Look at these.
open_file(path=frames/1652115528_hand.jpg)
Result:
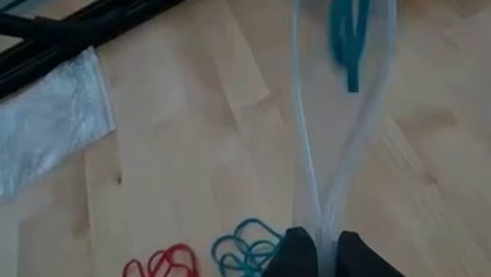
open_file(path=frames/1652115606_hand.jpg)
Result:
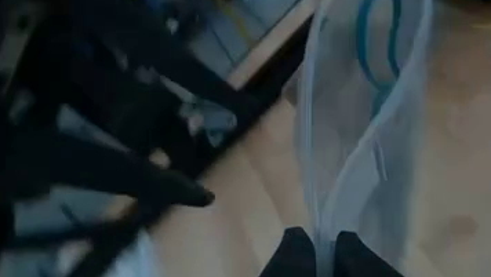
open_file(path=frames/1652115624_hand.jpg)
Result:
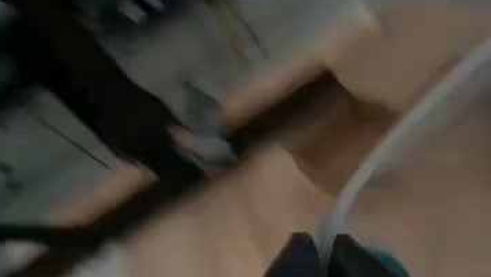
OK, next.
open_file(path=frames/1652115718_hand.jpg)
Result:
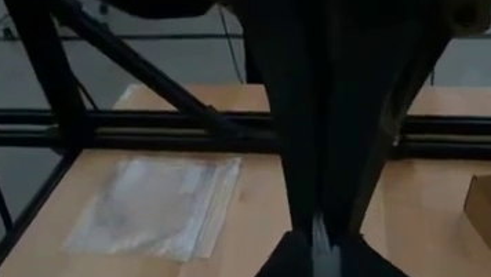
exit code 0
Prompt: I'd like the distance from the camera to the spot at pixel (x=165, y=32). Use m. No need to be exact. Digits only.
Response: 2.78

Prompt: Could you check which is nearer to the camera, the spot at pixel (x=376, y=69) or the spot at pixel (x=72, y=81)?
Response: spot at pixel (x=376, y=69)

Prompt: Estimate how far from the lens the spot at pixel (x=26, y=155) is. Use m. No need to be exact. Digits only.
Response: 1.80

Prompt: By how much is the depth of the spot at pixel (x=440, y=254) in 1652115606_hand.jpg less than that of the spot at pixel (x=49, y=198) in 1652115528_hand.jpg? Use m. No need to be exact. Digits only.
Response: 0.17

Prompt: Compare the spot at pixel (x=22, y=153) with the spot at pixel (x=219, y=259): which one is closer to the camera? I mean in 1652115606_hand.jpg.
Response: spot at pixel (x=22, y=153)

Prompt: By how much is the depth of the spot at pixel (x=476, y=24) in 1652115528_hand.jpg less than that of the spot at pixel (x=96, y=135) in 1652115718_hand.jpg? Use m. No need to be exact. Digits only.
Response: 0.24

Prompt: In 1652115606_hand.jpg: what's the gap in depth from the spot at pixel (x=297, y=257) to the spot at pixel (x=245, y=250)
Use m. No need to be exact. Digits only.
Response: 0.39

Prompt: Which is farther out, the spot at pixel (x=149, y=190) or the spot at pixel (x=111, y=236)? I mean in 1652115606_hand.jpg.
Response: spot at pixel (x=111, y=236)

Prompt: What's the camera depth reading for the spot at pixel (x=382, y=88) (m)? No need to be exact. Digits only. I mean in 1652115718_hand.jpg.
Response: 0.10

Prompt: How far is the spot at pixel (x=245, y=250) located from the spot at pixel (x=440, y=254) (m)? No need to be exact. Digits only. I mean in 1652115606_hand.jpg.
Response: 0.22

